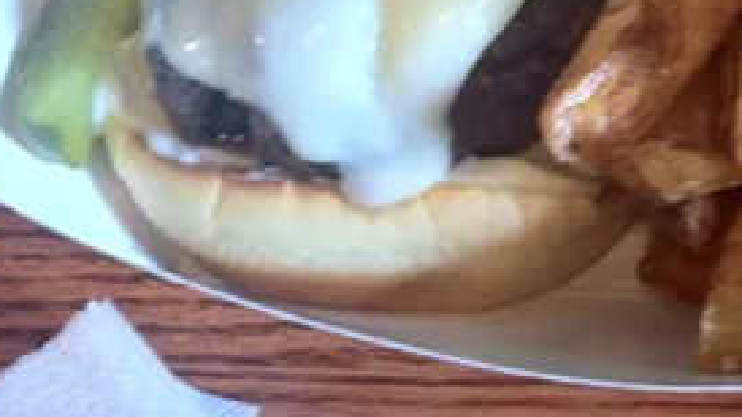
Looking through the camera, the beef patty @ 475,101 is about 492 mm away.
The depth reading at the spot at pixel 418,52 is 488 mm.
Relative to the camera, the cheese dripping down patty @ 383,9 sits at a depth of 493 mm.
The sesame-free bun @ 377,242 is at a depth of 504 mm.
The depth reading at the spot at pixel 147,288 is 510 mm.
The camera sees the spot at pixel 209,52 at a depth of 497 mm.
